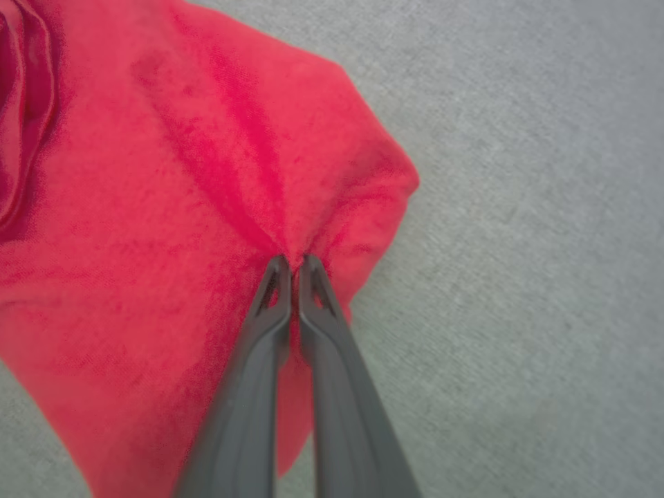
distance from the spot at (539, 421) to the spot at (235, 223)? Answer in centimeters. Approx. 14.8 cm
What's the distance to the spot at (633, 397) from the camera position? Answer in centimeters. Approx. 15.4 cm
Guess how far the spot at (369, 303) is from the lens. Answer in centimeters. Approx. 13.9 cm
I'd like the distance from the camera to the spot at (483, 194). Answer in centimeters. Approx. 15.6 cm
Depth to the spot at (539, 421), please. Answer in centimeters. Approx. 14.5 cm
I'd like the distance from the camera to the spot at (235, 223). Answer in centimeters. Approx. 13.8 cm
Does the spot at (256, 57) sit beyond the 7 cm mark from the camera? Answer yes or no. Yes
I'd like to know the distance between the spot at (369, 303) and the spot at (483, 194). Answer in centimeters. Approx. 7.0 cm
